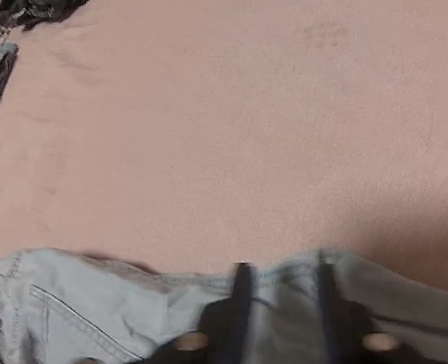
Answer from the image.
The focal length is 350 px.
camera range to the point at <403, 4> - 194 mm
closest to lens, the point at <13, 239> or the bed at <344, 70> - the bed at <344, 70>
direct distance the point at <53, 320>–the bed at <344, 70> - 233 mm
the point at <90, 267> distance to camera - 193 mm
depth to the point at <2, 228> - 301 mm
